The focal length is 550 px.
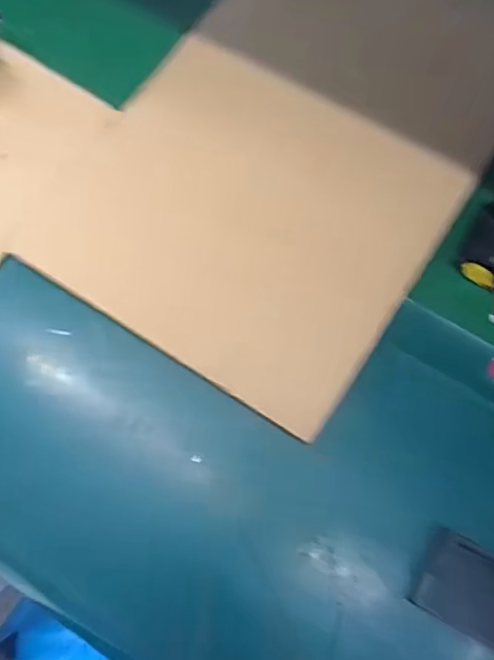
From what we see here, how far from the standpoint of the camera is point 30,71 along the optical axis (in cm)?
50.9

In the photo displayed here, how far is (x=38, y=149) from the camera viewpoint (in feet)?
1.60

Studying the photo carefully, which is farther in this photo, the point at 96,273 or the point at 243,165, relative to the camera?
the point at 243,165

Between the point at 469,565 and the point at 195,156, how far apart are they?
0.39 metres

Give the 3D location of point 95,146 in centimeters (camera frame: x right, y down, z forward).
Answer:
(-13.5, -16.0, 49.4)

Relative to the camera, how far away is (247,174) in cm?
50.5

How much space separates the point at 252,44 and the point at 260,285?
338 mm

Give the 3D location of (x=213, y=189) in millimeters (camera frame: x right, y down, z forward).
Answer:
(-30, -122, 497)

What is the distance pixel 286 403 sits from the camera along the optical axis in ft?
1.43

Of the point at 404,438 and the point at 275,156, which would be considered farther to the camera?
the point at 275,156

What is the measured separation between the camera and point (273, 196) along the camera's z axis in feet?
1.63

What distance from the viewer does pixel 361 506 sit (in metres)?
0.42

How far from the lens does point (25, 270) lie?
0.46 m

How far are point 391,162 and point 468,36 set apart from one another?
173 mm

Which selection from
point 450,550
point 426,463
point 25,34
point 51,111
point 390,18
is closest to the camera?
point 450,550

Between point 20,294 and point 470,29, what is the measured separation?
0.49m

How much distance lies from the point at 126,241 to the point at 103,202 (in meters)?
0.04

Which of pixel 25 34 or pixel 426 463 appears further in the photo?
pixel 25 34

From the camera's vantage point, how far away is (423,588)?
397 mm

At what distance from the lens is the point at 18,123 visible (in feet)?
1.61

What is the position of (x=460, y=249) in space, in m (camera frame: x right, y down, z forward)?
(0.177, -0.066, 0.491)

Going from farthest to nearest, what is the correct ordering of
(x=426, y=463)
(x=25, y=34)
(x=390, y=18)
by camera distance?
(x=390, y=18)
(x=25, y=34)
(x=426, y=463)

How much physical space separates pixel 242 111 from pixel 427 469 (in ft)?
1.16
